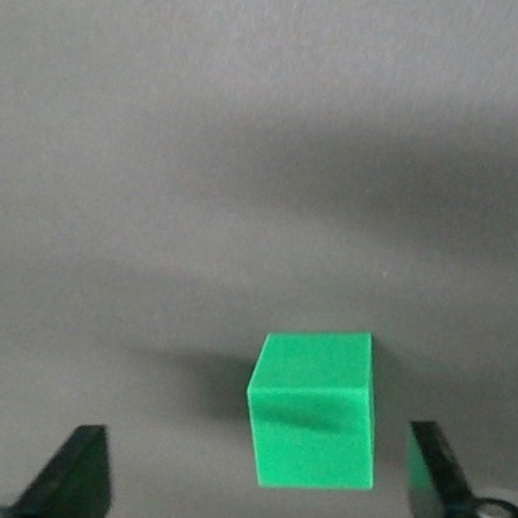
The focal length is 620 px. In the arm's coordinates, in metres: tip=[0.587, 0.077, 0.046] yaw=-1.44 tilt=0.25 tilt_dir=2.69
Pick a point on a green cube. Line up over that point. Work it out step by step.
Green cube: at (310, 387)
Going straight down, the gripper lands at: (270, 438)
Error right in the picture ≈ 0.011 m
Error up in the picture ≈ 0.017 m
Picture right, in the arm's axes = (cos(yaw), sin(yaw)) = (cos(-1.44), sin(-1.44)) = (0.130, -0.991)
Picture up, in the arm's axes = (-sin(yaw), cos(yaw)) = (0.991, 0.130)
Move = error right * picture right + error up * picture up = 0.011 * (0.130, -0.991) + 0.017 * (0.991, 0.130) = (0.018, -0.009) m
New position = tip + move = (0.587, 0.077) + (0.018, -0.009) = (0.605, 0.068) m
Distance to move = sqrt(0.018^2 + (-0.009)^2) = 0.02012 m
Lined up to begin with (within 0.02 m)? 0.02012 >= 0.02, so no
